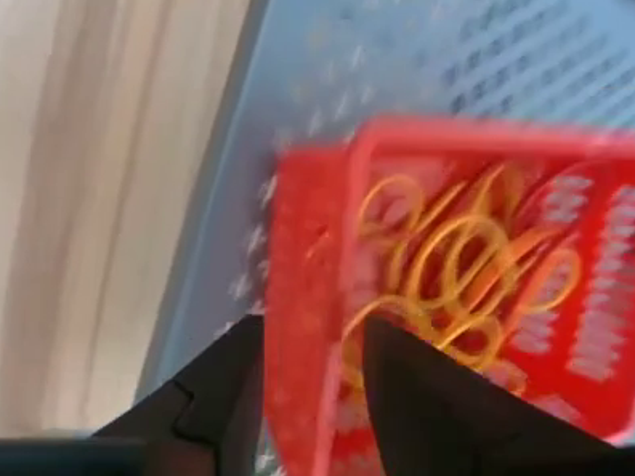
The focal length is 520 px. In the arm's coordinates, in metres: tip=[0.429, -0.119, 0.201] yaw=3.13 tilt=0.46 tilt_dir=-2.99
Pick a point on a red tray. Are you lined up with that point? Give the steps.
Red tray: pixel (598, 354)
Where the gripper would land: (225, 263)
Offset right in the image ≈ 0.146 m
Offset up in the image ≈ -0.050 m
Image right, in the arm's axes = (cos(yaw), sin(yaw)) = (cos(3.13), sin(3.13)) = (-1.000, 0.012)
Image up, in the arm's axes = (-sin(yaw), cos(yaw)) = (-0.012, -1.000)
Move = offset right × image right + offset up × image up = 0.146 × (-1.000, 0.012) + (-0.050) × (-0.012, -1.000) = (-0.145, 0.052) m
Target = tip + move = (0.429, -0.119) + (-0.145, 0.052) = (0.284, -0.067) m
Length of the move = √((-0.145)² + 0.052²) = 0.154 m
Lined up (within 0.02 m)? 0.154 ≥ 0.02, so no
